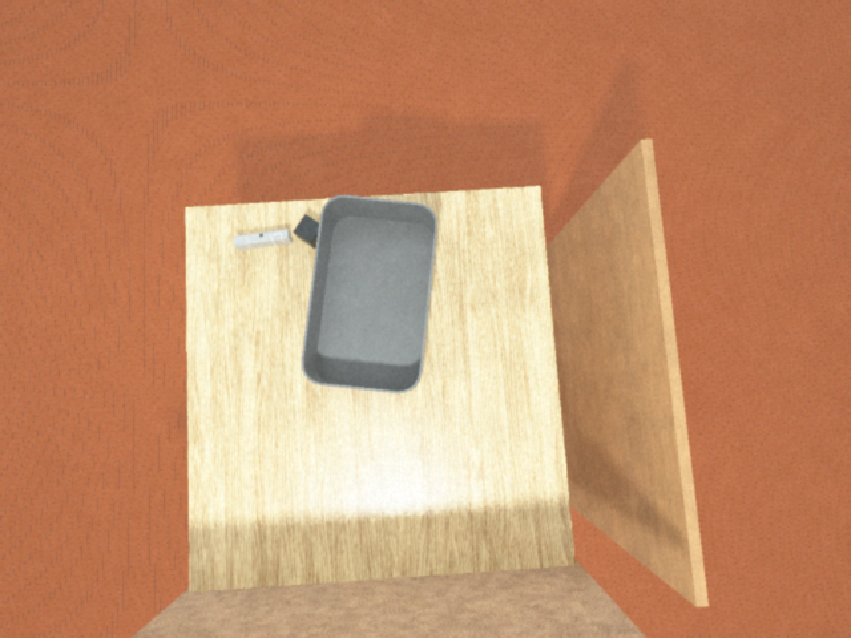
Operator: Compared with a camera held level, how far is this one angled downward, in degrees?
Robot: 83°.
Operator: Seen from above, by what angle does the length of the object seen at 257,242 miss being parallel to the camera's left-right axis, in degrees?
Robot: 8°.
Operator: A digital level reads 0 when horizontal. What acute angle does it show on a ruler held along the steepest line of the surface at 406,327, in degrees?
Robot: 0°.
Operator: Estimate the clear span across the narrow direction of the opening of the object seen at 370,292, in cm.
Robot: 21.3 centimeters.
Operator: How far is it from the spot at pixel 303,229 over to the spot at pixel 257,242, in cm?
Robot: 9.9 centimeters.
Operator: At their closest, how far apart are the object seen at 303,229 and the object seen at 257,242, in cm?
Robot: 1.0 centimeters.
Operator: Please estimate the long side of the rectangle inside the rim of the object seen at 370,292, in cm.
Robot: 35.2 centimeters.
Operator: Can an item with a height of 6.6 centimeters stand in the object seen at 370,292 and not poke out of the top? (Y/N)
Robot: Y.
